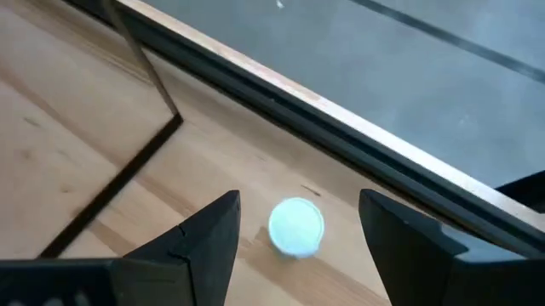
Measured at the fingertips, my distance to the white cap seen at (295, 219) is 0.02 m.
